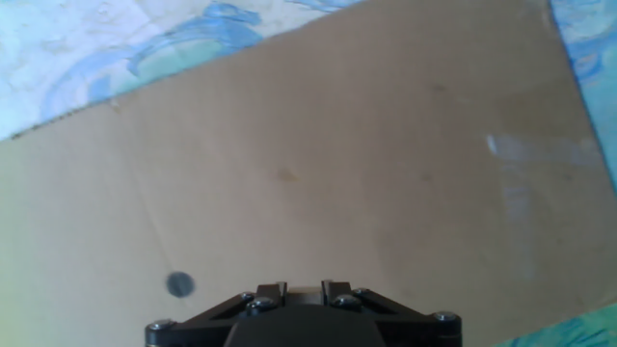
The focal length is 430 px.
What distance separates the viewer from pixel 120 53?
0.347m

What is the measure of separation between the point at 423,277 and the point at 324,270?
0.080 m

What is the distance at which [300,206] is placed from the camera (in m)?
0.348

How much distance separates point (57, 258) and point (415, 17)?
0.342m

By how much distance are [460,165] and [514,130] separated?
0.165 feet

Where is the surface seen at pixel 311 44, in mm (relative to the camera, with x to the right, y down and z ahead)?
(0, -98, 344)

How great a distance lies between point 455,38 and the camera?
343 millimetres

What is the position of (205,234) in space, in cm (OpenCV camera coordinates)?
(-8.4, 5.2, 34.9)

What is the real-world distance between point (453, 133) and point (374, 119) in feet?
0.209

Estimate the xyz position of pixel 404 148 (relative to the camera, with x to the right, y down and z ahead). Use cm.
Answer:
(7.4, -1.7, 34.6)

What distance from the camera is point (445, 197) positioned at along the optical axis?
0.348 m

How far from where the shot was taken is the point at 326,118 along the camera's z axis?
0.345m

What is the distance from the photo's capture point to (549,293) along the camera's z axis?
0.354 meters

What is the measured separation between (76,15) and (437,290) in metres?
0.361

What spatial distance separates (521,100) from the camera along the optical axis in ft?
1.135

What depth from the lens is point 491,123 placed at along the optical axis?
0.346m

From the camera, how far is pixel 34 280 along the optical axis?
0.350 metres

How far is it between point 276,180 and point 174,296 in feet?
0.407
